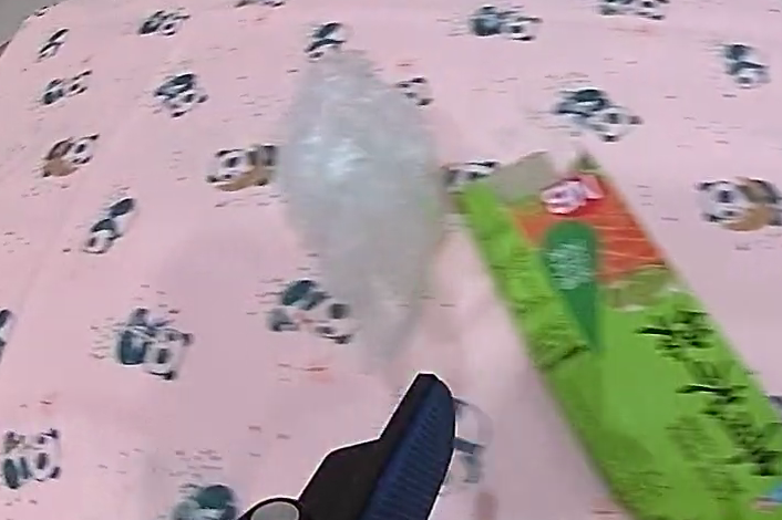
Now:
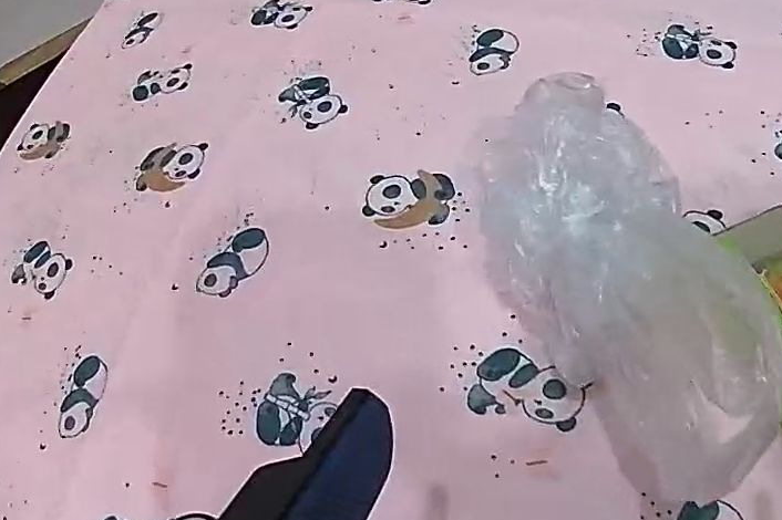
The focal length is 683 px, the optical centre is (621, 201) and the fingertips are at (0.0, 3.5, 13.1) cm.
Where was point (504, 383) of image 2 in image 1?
[298, 307]
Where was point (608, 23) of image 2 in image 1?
[428, 10]
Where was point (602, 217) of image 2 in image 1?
[357, 162]
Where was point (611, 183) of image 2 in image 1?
[370, 135]
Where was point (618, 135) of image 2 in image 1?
[384, 97]
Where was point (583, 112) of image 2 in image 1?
[349, 79]
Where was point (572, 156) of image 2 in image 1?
[334, 114]
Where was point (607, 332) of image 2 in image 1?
[353, 256]
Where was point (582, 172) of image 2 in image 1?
[342, 127]
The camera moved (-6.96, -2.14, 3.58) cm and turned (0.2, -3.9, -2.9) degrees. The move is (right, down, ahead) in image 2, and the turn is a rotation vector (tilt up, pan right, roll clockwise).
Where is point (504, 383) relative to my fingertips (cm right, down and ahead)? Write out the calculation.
Same point in image 1: (298, 307)
Lens distortion: too large to triangulate
Estimated depth ~ 20.3 cm
Right of the camera ~ -3.6 cm
Down from the camera ~ 5.6 cm
From the fingertips = (right, down, depth) - fingertips = (-3.6, 5.6, 20.3) - (0.0, 3.5, 13.1) = (-3.6, 2.1, 7.2) cm
Is that point where the fingertips would close? no
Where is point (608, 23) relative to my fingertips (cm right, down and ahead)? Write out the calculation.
Same point in image 1: (428, 10)
Lens distortion: too large to triangulate
Estimated depth ~ 32.1 cm
Right of the camera ~ -0.6 cm
Down from the camera ~ -8.6 cm
From the fingertips = (right, down, depth) - fingertips = (-0.6, -8.6, 32.1) - (0.0, 3.5, 13.1) = (-0.6, -12.1, 19.0) cm
Is that point where the fingertips would close? no
